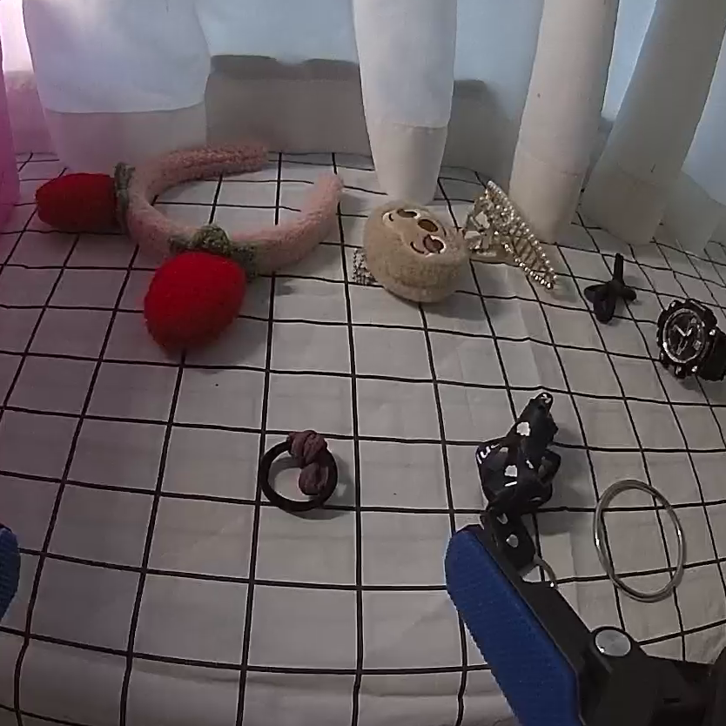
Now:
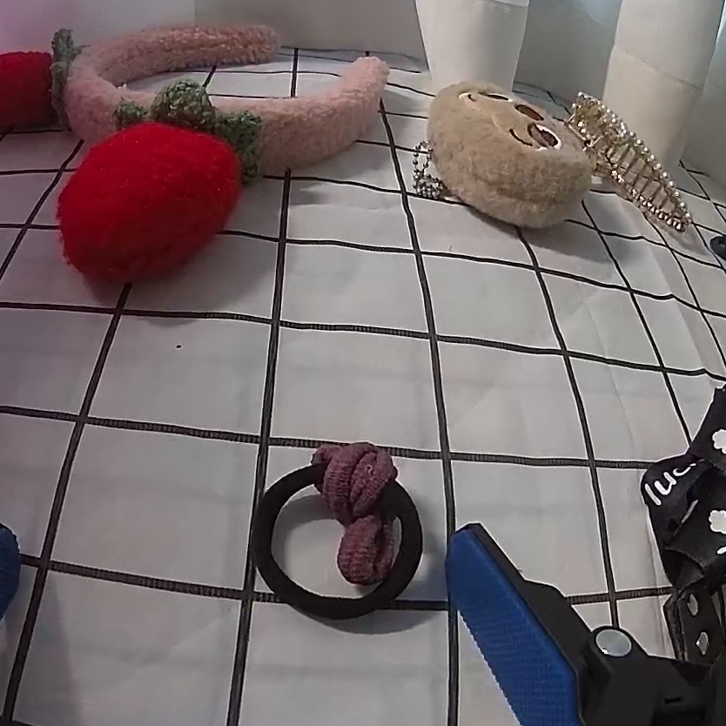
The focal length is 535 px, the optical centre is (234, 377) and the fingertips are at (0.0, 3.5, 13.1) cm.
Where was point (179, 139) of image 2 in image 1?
[209, 263]
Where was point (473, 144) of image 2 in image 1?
[387, 254]
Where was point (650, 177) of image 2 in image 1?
[531, 250]
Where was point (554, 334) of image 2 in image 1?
[430, 370]
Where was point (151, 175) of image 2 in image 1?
[195, 288]
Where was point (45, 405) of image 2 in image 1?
[148, 417]
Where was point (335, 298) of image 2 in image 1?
[300, 355]
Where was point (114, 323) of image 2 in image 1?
[180, 372]
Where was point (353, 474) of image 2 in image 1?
[304, 444]
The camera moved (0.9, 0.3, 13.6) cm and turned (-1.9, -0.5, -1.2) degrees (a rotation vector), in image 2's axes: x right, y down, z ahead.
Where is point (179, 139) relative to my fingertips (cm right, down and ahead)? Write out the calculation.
In image 1: (209, 263)
Lens distortion: too large to triangulate
Depth ≈ 15.5 cm
Right of the camera ≈ -1.7 cm
Down from the camera ≈ -7.4 cm
From the fingertips = (right, down, depth) - fingertips = (-1.7, -7.4, 15.5) - (0.0, 3.5, 13.1) = (-1.7, -10.9, 2.4) cm
Would the fingertips close on that exact spot? no
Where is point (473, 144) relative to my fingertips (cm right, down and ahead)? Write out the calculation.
In image 1: (387, 254)
Lens distortion: too large to triangulate
Depth ≈ 16.8 cm
Right of the camera ≈ 8.8 cm
Down from the camera ≈ -8.5 cm
From the fingertips = (right, down, depth) - fingertips = (8.8, -8.5, 16.8) - (0.0, 3.5, 13.1) = (8.8, -12.0, 3.7) cm
Would the fingertips close on that exact spot? no
